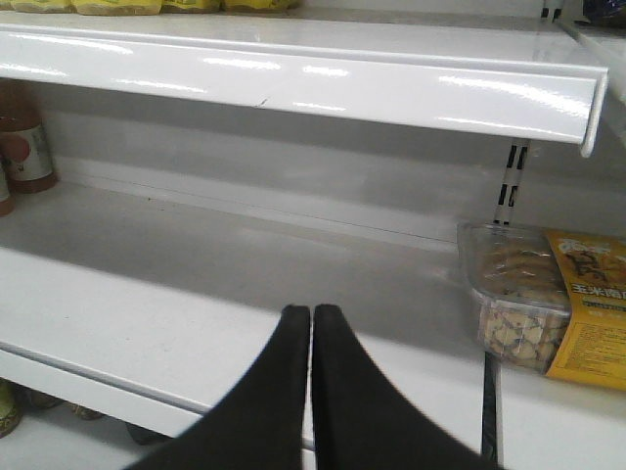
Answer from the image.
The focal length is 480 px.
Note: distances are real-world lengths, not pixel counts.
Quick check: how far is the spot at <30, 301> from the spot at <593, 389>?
Around 58 centimeters.
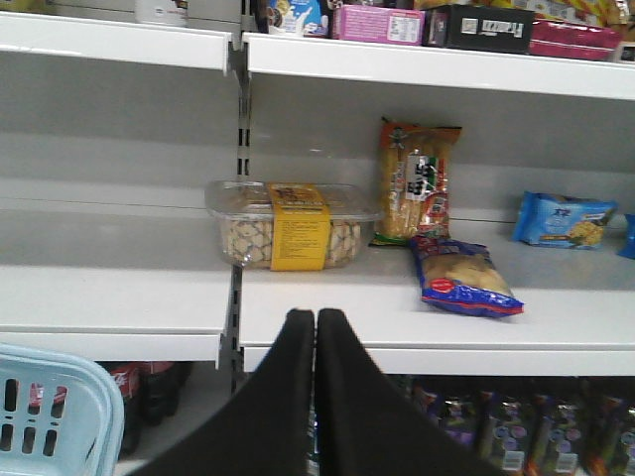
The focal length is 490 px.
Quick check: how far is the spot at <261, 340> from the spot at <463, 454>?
Around 46 centimeters.
